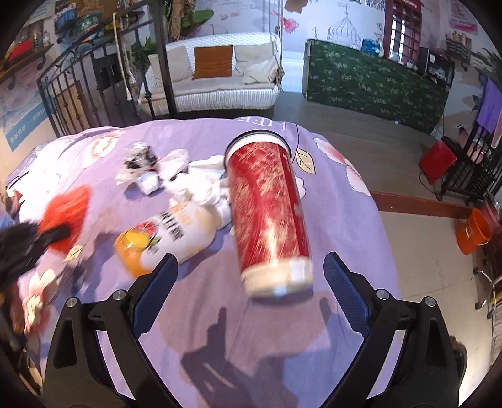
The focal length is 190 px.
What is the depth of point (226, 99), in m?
1.212
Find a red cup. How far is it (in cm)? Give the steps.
Position in the image: (267, 210)
Edges: (232, 218), (301, 208)
Size in pixels = √((301 − 232)² + (218 − 208)²) = 70 px
Actual size ≈ 6.8 cm
Depth = focal length × actual size / size in pixels = 190 × 6.8 / 70 = 18.5 cm
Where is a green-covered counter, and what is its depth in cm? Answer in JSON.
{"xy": [376, 82], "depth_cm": 151.1}
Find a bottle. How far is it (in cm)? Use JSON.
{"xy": [169, 232], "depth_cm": 18.7}
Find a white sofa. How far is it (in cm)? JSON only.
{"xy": [220, 82], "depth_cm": 131.4}
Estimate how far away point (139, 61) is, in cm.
175.3
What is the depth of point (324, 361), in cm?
12.6
